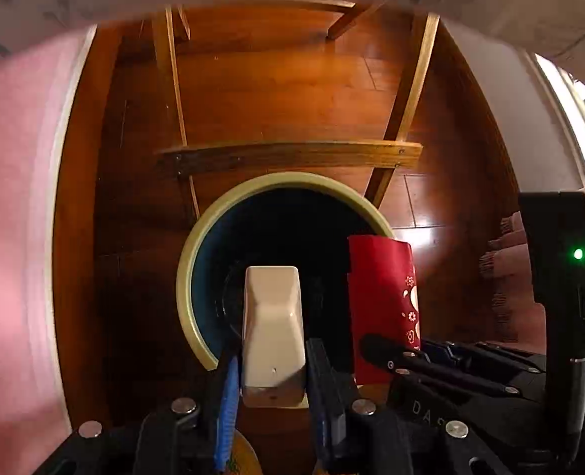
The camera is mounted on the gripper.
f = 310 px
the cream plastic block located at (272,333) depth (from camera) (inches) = 4.2
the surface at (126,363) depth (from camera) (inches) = 17.9
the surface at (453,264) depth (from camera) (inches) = 23.9
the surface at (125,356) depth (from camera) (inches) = 18.0
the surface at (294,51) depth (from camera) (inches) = 26.6
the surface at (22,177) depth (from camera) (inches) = 7.1
